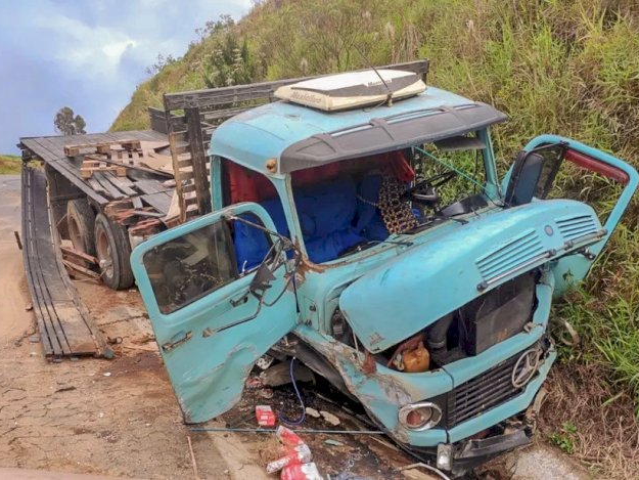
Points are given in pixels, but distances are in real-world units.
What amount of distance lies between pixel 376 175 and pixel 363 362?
161 cm

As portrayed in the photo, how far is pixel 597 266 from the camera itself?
4.44 meters

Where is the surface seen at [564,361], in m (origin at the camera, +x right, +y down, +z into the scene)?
(1.76, 0.87, 4.27)

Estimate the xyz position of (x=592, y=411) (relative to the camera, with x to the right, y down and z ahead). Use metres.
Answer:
(1.86, 1.17, 4.04)

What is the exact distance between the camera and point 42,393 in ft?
15.0

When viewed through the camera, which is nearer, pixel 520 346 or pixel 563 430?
pixel 520 346

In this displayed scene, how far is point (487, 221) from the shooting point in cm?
318

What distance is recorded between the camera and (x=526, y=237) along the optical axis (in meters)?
2.99

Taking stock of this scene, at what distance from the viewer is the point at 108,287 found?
24.2 ft

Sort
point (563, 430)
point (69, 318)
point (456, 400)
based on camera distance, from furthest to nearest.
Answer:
point (69, 318)
point (563, 430)
point (456, 400)

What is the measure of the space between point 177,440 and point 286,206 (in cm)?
167

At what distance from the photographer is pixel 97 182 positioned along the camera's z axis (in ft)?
23.3

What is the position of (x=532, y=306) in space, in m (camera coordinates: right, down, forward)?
(1.26, 0.39, 3.53)

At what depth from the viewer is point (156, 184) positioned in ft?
23.5

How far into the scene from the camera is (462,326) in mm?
3238

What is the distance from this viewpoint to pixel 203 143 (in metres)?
5.10

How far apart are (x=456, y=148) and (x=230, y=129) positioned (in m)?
1.56

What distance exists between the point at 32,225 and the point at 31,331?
2726 millimetres

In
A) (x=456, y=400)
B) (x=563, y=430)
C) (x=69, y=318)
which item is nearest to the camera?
(x=456, y=400)

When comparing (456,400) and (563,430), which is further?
(563,430)

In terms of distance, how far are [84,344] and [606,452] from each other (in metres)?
4.14

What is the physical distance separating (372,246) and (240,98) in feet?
6.99

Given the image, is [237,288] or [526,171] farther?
[526,171]
